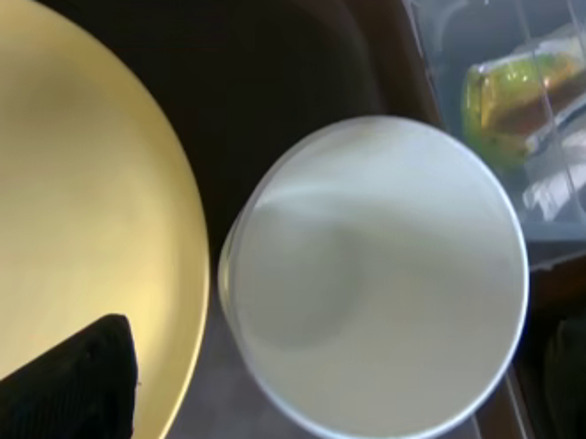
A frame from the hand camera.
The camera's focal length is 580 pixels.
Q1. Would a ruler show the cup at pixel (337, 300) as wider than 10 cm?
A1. No.

